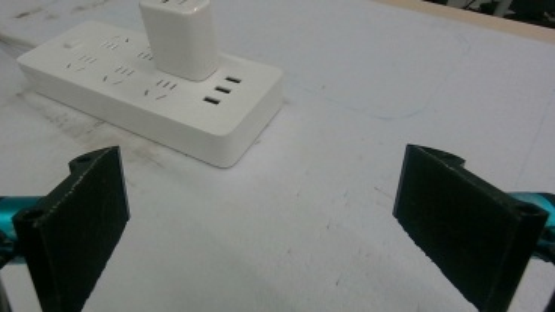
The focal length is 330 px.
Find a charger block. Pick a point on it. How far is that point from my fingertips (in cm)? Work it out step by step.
Where the fingertips would meet: at (260, 199), depth ≈ 11.2 cm
Charger block: at (180, 35), depth ≈ 21.5 cm
Ahead = object depth − fingertip depth = 21.5 − 11.2 = 10.3 cm
Right of the fingertips ≈ -4.5 cm
Down from the fingertips ≈ -10.2 cm
Total distance = √(ahead² + right² + down²) = √(10.3² + (-4.5)² + (-10.2)²) = 15.2 cm
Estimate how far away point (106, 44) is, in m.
0.286
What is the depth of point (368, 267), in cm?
17.0
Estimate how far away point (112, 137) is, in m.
0.248
